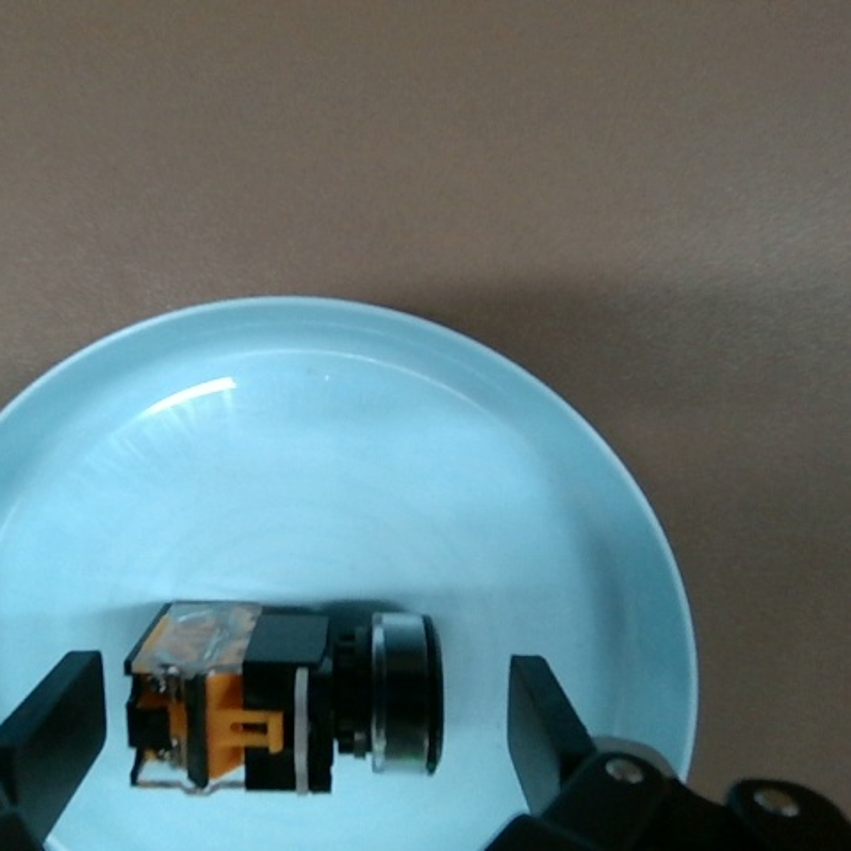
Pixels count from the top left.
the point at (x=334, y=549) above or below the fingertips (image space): Above.
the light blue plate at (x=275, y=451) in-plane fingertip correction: Left 0.7 cm, up 5.8 cm.
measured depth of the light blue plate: 16.4 cm.
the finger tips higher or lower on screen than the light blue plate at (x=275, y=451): Lower.
